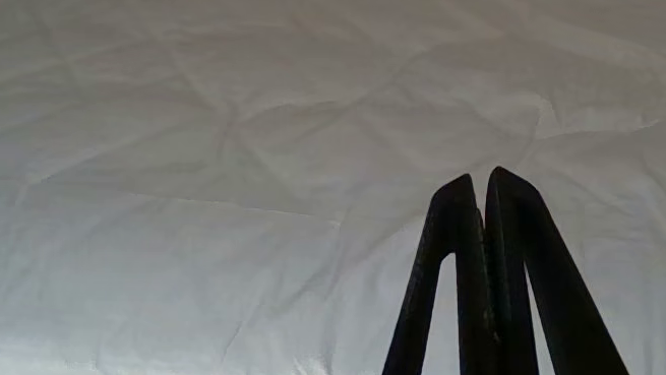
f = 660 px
What's the straight distance from the point at (271, 303) over to the plain white duvet at (177, 206)? Answer in centimeters. Reply in plain English.

The distance is about 14.5 cm.

Could you work out the distance between the point at (527, 141) and the point at (53, 310)? Answer in centimeters. Reply in plain English.

Close to 43.9 cm.

Identify the one closer to the camera: the point at (527, 141) or the point at (365, 313). Reply in plain English.

Going with the point at (365, 313).

